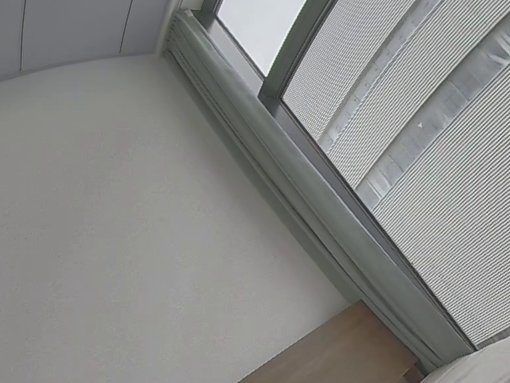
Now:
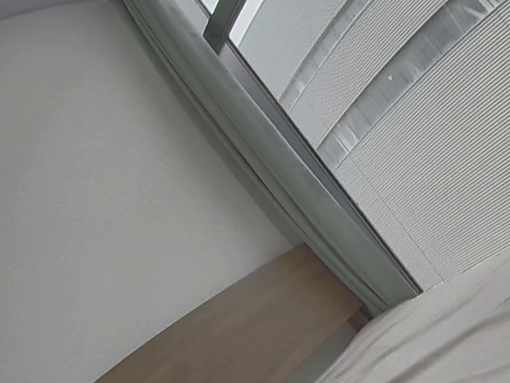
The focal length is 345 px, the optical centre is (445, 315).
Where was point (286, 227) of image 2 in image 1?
[342, 283]
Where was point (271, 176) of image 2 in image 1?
[329, 237]
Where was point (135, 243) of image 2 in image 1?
[200, 300]
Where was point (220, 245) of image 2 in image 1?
[281, 302]
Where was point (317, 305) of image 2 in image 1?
[375, 360]
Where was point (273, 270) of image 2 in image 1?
[334, 327]
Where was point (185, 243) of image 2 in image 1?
[248, 300]
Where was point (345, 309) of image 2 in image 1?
[402, 364]
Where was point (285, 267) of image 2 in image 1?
[345, 324]
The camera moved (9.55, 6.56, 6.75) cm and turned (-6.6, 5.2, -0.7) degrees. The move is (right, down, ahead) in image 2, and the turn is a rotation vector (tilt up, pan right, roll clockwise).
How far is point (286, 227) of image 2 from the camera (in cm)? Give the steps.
Same point in image 1: (342, 283)
Lens distortion: too large to triangulate
Depth ≈ 144.7 cm
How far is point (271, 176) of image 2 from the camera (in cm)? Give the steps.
Same point in image 1: (329, 237)
Lens distortion: too large to triangulate
Depth ≈ 126.8 cm
